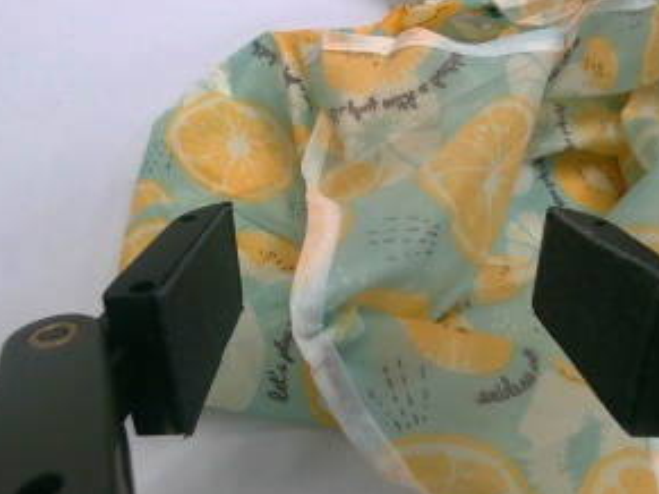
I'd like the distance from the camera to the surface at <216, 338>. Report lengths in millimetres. 96 millimetres
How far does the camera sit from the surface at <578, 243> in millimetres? 91 millimetres
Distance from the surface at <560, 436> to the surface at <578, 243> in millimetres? 60 millimetres
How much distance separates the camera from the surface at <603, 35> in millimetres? 202 millimetres
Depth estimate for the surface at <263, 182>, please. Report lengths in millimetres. 197 millimetres
